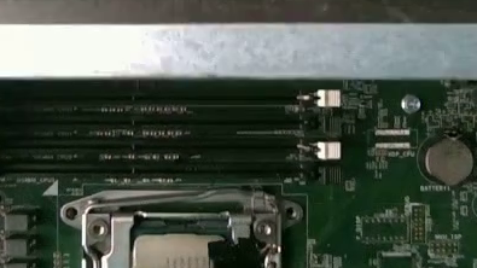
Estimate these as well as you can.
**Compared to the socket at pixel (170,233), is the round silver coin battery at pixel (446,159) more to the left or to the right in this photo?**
right

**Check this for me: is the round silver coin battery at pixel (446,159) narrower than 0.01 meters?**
nope

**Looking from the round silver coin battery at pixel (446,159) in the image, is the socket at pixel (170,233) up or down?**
down

